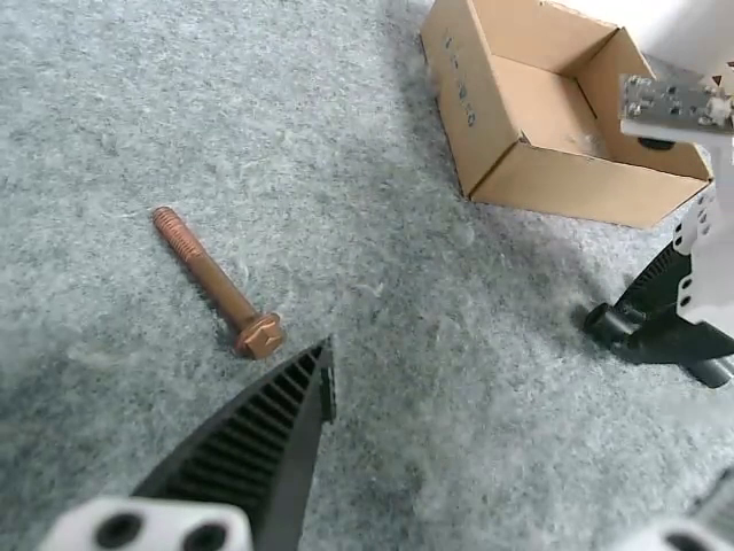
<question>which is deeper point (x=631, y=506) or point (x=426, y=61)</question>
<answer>point (x=426, y=61)</answer>
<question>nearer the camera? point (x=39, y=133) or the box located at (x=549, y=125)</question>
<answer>point (x=39, y=133)</answer>
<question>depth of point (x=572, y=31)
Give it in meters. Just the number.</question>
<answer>0.384</answer>
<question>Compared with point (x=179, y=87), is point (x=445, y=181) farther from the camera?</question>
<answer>Yes</answer>
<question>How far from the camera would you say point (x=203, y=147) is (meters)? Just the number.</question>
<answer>0.244</answer>
